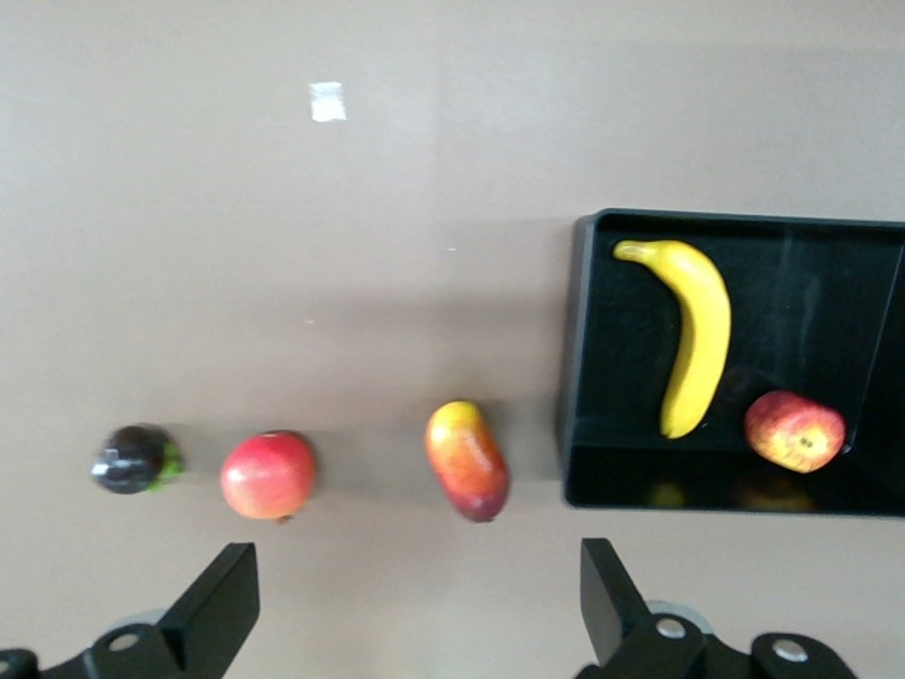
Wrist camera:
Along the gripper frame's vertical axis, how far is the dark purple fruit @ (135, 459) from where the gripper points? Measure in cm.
You'd move 6.9 cm down.
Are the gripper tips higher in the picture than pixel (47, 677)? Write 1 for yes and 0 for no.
1.
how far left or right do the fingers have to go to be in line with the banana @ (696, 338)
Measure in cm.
Best guess: 22.3 cm to the right.
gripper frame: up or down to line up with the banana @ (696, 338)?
Go up.
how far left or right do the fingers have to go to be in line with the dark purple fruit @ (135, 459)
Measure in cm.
Best guess: 28.3 cm to the left.
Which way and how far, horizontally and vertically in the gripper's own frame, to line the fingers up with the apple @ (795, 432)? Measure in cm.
The gripper should go 30.5 cm to the right and 4.0 cm down.
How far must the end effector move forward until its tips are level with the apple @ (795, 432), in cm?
About 30.8 cm, forward only.
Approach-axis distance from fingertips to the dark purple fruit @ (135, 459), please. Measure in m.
0.324 m forward.
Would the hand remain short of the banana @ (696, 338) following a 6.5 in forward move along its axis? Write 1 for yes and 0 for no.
1
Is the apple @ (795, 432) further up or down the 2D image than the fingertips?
The apple @ (795, 432) is further up in the 2D image.
